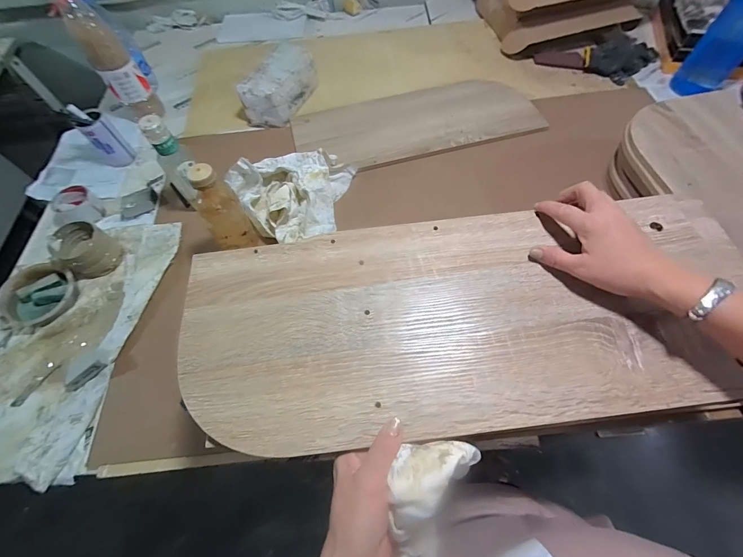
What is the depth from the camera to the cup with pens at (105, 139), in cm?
79.5
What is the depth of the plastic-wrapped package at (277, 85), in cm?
86.6
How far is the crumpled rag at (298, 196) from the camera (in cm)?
69.2
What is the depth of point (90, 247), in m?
0.642
